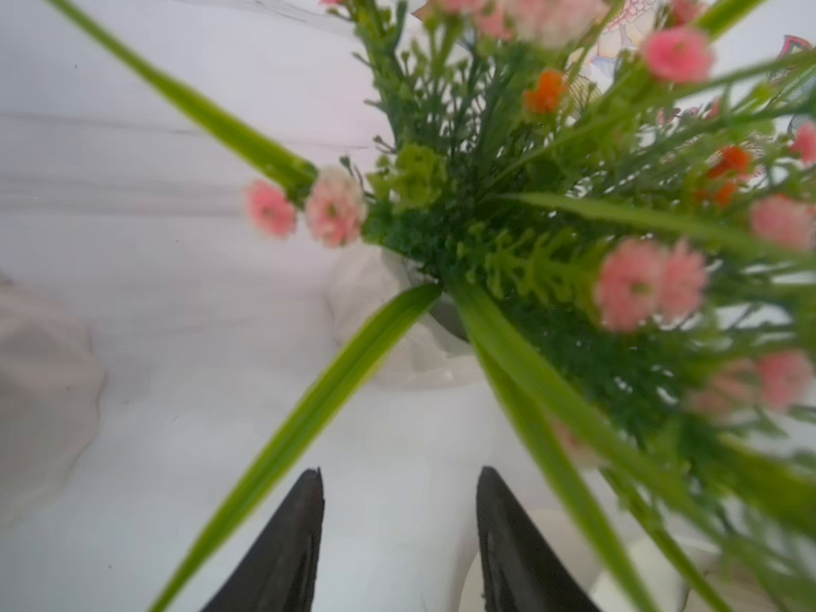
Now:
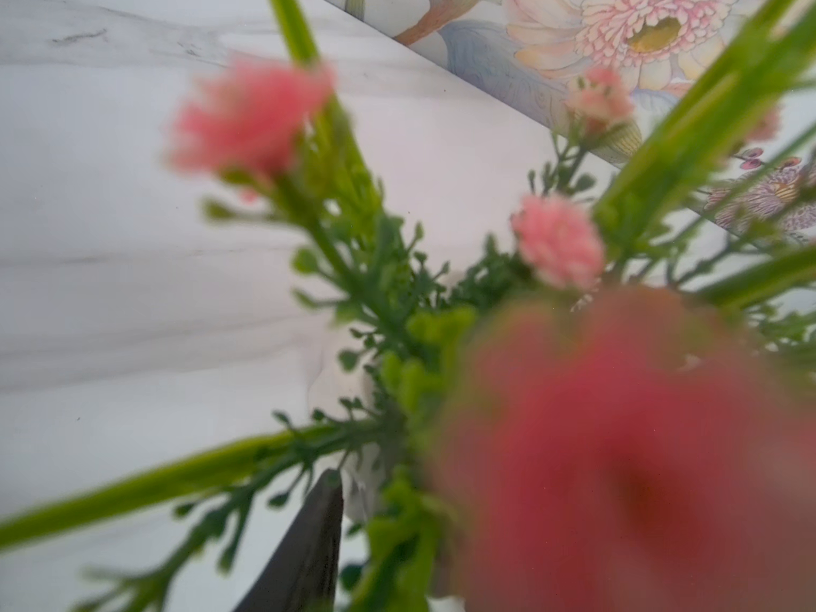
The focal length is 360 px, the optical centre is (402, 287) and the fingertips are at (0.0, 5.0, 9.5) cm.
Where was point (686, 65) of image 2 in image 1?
[631, 34]
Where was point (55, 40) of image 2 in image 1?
out of view
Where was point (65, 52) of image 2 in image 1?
out of view
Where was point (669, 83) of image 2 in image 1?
[619, 49]
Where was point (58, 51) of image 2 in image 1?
out of view
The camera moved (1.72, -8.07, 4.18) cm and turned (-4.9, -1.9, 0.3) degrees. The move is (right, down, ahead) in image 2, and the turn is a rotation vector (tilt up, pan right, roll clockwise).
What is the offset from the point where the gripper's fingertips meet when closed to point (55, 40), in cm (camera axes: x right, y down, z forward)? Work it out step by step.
Same point in image 1: out of view, so can't triangulate
Estimated depth ≈ 15.1 cm
Right of the camera ≈ -14.6 cm
Down from the camera ≈ -9.7 cm
From the fingertips = (right, down, depth) − fingertips = (-14.6, -9.7, 15.1) − (0.0, 5.0, 9.5) = (-14.6, -14.7, 5.6) cm
Between the fingers? no
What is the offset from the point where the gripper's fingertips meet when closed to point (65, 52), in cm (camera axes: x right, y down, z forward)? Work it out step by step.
Same point in image 1: out of view, so can't triangulate
Estimated depth ≈ 15.2 cm
Right of the camera ≈ -14.3 cm
Down from the camera ≈ -9.3 cm
From the fingertips = (right, down, depth) − fingertips = (-14.3, -9.3, 15.2) − (0.0, 5.0, 9.5) = (-14.3, -14.3, 5.7) cm
Between the fingers? no
